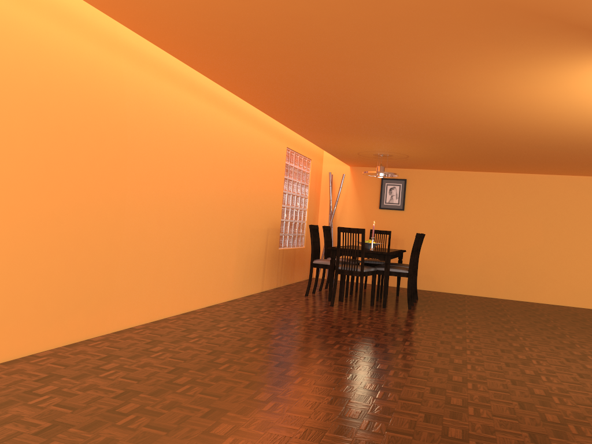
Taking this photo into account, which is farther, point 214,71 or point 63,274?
point 214,71

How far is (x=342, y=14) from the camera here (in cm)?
221

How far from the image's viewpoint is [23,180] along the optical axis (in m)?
2.56

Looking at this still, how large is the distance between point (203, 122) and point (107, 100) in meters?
1.19

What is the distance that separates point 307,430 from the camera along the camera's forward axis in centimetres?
199

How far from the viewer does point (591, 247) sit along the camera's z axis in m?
6.65

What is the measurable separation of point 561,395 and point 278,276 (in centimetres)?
391

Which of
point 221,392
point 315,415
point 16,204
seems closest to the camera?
point 315,415

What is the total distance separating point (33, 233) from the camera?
2650 mm

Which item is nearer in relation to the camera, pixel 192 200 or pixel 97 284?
pixel 97 284

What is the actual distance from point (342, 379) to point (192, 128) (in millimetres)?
2353

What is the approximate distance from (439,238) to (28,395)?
6024mm

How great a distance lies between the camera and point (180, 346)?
3.10 m

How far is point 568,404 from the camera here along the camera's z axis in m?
2.57

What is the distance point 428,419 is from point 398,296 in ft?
13.8

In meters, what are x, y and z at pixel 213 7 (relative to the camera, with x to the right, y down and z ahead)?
(-0.36, -0.94, 2.25)

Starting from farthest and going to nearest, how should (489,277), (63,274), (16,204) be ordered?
(489,277) → (63,274) → (16,204)

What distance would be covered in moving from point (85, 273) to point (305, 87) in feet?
5.98

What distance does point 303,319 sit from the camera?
4281 mm

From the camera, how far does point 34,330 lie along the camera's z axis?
8.86 ft

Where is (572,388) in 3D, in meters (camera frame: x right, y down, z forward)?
(1.54, 0.93, 2.86)

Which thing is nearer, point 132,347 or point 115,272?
point 132,347

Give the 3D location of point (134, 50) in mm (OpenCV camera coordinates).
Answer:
(-1045, -1108, 3315)
